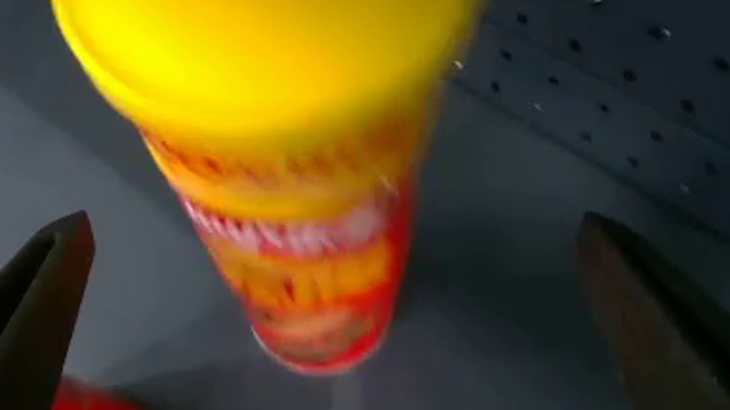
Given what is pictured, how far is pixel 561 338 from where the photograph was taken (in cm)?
29.4

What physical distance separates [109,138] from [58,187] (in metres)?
0.039

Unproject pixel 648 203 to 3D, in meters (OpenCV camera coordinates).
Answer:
(0.135, 0.000, 0.327)

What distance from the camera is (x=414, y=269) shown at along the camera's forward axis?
1.005ft

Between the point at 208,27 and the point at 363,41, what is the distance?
0.025 metres

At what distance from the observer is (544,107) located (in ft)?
1.073

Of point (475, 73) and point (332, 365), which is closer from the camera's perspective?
point (332, 365)

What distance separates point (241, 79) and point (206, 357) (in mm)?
215

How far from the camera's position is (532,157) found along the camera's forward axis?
1.104ft

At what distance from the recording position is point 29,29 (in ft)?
1.232

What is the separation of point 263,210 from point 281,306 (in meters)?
0.068

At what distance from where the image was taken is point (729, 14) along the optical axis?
24.1 cm

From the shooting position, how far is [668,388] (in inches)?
3.95

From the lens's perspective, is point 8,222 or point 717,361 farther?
point 8,222

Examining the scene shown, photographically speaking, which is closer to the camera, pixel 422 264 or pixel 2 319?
pixel 2 319

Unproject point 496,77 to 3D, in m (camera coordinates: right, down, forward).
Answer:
(0.064, -0.063, 0.333)

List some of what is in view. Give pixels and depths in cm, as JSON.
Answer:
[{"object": "back can", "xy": [284, 161], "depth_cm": 10.4}]

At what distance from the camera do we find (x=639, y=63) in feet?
0.914
